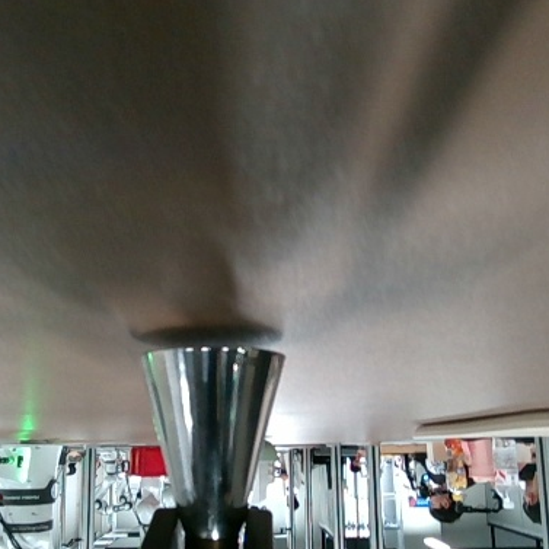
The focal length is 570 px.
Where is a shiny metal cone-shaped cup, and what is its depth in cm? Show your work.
Location: (210, 390)
Opposite edges: (214, 347), (214, 539)
Span in the image = 539 − 347 = 192 px
Physical span ≈ 4.7 cm
Depth = focal length × physical span / span in the image = 570 × 4.7 / 192 = 14.0 cm
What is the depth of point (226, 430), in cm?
13.8
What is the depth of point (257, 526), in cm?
14.8
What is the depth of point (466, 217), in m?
0.078
